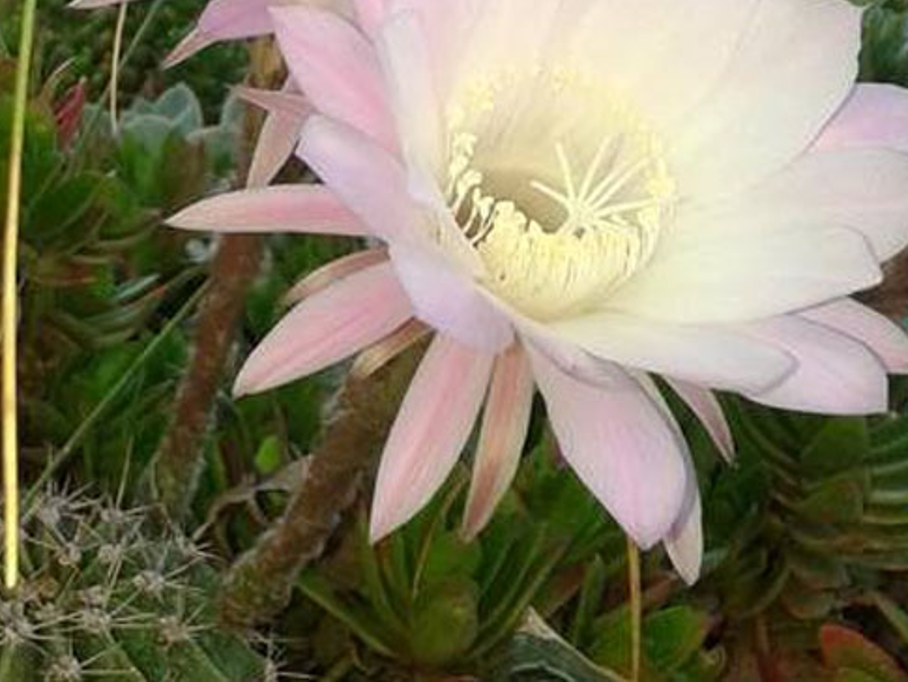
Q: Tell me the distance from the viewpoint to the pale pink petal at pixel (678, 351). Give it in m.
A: Its depth is about 0.678 m.
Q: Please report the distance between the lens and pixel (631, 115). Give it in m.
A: Maybe 0.742 m.
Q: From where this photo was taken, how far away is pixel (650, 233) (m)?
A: Close to 0.726 m.
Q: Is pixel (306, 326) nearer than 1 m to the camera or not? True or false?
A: True
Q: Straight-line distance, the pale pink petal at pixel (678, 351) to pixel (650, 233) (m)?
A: About 0.055 m apart.
